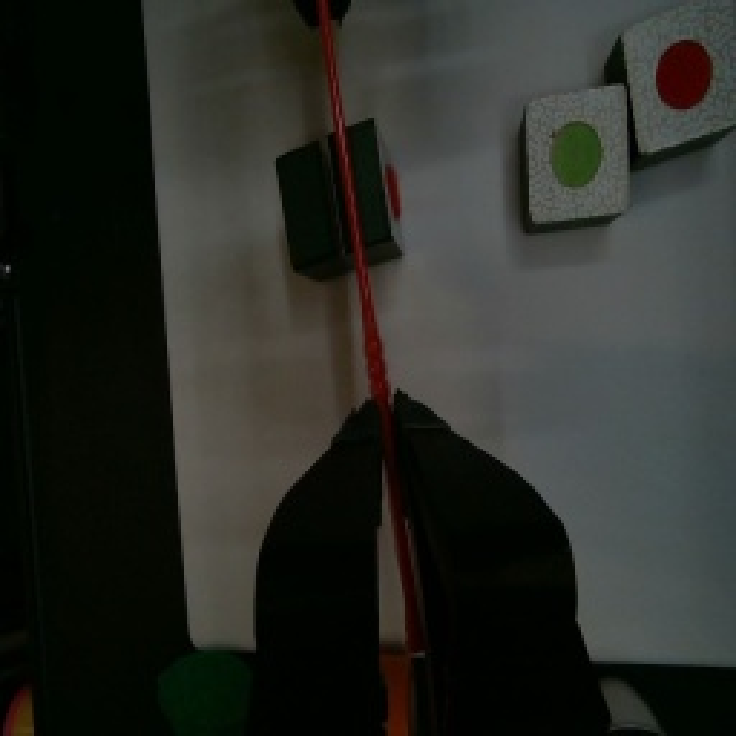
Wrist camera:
Assess if the point at (33, 234) is at a larger distance from the camera than the point at (665, 104). Yes
Give an estimate of the distance between the point at (677, 556) and the point at (50, 642). About 327 mm
Which is the more distant of the point at (665, 711) and the point at (24, 441)? The point at (24, 441)
What's the depth to the point at (153, 156)? About 233 mm
Tell me the distance from the camera to the point at (677, 556). About 191 mm
If you measured straight from the point at (153, 156) to the point at (665, 711) with a ruler, what would you get? About 313 mm
Calculate the distance from the point at (33, 234) to the point at (24, 441). About 88 mm
Depth of the point at (50, 642) from the viewer? About 256 mm
